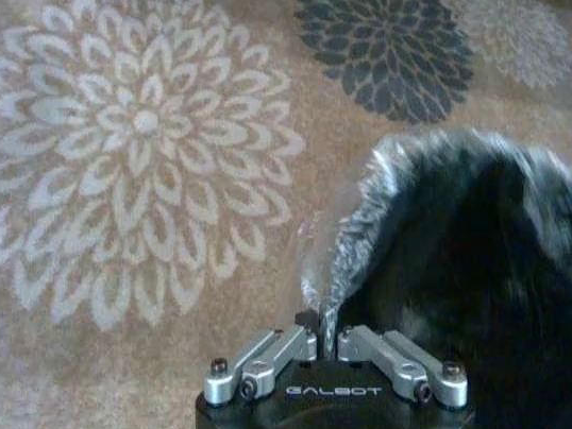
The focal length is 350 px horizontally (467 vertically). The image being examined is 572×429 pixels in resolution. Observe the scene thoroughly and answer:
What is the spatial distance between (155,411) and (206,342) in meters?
0.071

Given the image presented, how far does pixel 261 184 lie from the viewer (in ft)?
1.586

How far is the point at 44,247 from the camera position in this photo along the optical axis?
40.5cm

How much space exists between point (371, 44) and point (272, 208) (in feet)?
1.097

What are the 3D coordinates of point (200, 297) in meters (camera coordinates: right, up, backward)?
(-0.100, -0.073, -0.414)

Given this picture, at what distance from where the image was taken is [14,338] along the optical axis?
1.209ft

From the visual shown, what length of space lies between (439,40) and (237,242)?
1.722 feet

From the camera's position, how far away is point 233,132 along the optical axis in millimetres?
506

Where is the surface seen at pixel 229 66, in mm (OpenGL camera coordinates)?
(-89, 177, -549)

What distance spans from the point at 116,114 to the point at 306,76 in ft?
0.951

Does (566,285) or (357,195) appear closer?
(357,195)

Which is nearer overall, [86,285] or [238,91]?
[86,285]

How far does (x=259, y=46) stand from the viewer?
578 millimetres

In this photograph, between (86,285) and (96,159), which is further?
(96,159)

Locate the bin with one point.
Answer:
(481, 268)

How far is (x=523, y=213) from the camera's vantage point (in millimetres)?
214

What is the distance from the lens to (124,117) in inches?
19.02

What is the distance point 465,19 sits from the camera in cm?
71.8
